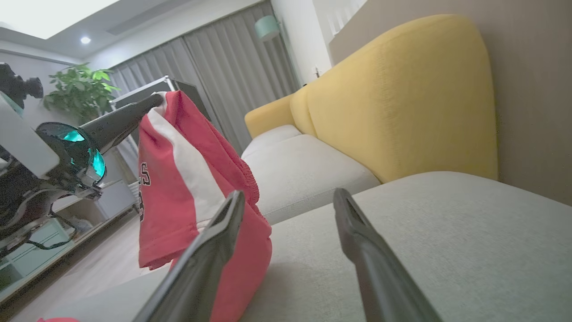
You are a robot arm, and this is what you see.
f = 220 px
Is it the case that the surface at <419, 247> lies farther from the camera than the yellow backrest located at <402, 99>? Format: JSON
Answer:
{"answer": false}
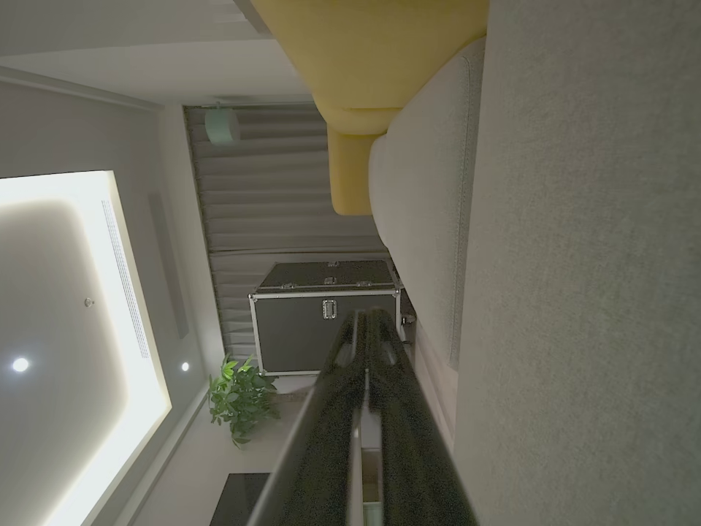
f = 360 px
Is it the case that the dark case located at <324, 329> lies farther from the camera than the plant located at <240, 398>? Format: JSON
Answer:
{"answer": false}
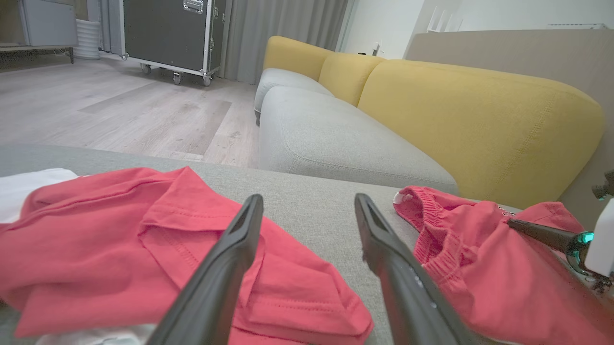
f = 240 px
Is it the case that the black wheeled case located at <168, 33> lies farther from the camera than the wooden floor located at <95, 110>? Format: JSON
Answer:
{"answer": true}
